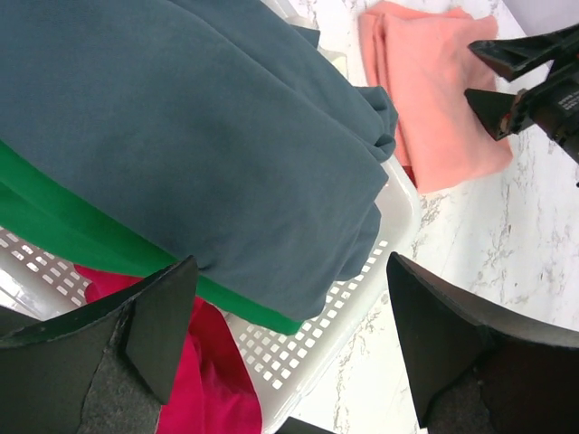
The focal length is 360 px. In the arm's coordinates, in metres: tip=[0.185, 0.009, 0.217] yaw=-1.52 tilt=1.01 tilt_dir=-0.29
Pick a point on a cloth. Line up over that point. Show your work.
Cloth: pixel (417, 54)
Going straight down, the gripper lands at: (260, 258)
Error right in the image ≈ 0.279 m
Error up in the image ≈ 0.243 m
Image right, in the arm's axes = (cos(yaw), sin(yaw)) = (cos(-1.52), sin(-1.52)) = (0.051, -0.999)
Image up, in the arm's axes = (-sin(yaw), cos(yaw)) = (0.999, 0.051)
Move = error right × image right + error up × image up = 0.279 × (0.051, -0.999) + 0.243 × (0.999, 0.051) = (0.257, -0.266) m
Goal = tip + move = (0.185, 0.009) + (0.257, -0.266) = (0.442, -0.257) m
Distance to move = √(0.257² + (-0.266)²) = 0.370 m
Lined up already (within 0.02 m)? 0.370 ≥ 0.02, so no
